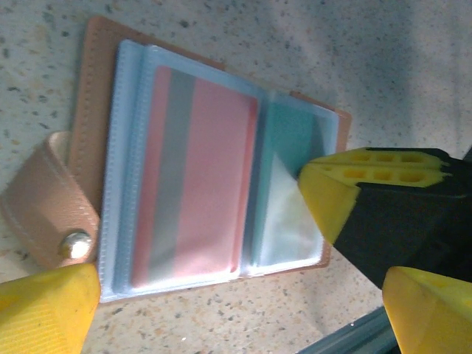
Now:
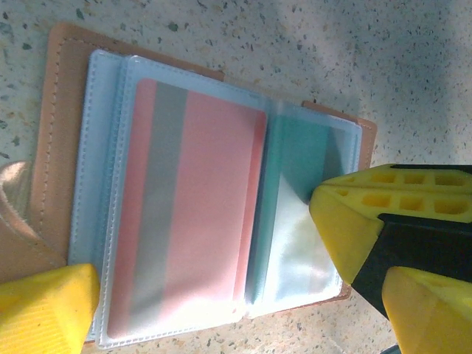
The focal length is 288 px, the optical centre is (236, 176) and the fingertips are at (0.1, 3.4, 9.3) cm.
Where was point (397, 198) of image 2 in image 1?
[371, 171]
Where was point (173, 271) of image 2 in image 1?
[183, 232]
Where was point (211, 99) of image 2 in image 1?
[215, 85]
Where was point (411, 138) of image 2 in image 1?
[380, 131]
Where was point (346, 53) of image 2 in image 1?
[326, 54]
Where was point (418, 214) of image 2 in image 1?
[387, 182]
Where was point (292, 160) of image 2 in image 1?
[283, 141]
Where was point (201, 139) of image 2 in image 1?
[206, 119]
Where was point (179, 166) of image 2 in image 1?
[188, 141]
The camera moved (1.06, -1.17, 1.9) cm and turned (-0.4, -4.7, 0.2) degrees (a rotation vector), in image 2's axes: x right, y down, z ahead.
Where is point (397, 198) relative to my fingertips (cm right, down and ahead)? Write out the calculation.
Same point in image 1: (371, 171)
Lens distortion: small
With the camera's turn undone = (371, 171) rotated by (0.4, 4.7, -0.2) degrees = (401, 168)
Shift in y = 168 - 198 = -30 px
Pixels from centre = 168 - 176 = -8 px
Depth = (focal length * move down - pixels from centre * move ahead) / shift = (288 * (-1.17) - (-8) * 1.9) / (-30) = (-336.96 - (-15.2)) / (-30) = -321.76 / (-30) = 10.7 cm
Right of the camera = (x - centre x) * depth / focal length = (397 - 236) * 10.7 / 288 = 6.0 cm
Down from the camera = (y - centre y) * depth / focal length = (198 - 176) * 10.7 / 288 = 0.8 cm
From the fingertips = (right, down, depth) - fingertips = (6.0, 0.8, 10.7) - (0.1, 3.4, 9.3) = (5.9, -2.6, 1.4) cm
Between the fingers? no
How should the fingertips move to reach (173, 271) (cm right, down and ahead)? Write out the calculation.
Same point in image 1: (183, 232)
Lens distortion: small
With the camera's turn undone = (183, 232) rotated by (0.4, 4.7, -0.2) degrees = (207, 229)
Shift in y = 229 - 271 = -42 px
Pixels from centre = 229 - 176 = 53 px
Depth = (focal length * move down - pixels from centre * move ahead) / shift = (288 * (-1.17) - 53 * 1.9) / (-42) = (-336.96 - 100.7) / (-42) = -437.66 / (-42) = 10.4 cm
Right of the camera = (x - centre x) * depth / focal length = (173 - 236) * 10.4 / 288 = -2.3 cm
Down from the camera = (y - centre y) * depth / focal length = (271 - 176) * 10.4 / 288 = 3.4 cm
From the fingertips = (right, down, depth) - fingertips = (-2.3, 3.4, 10.4) - (0.1, 3.4, 9.3) = (-2.4, 0.0, 1.1) cm
Between the fingers? maybe
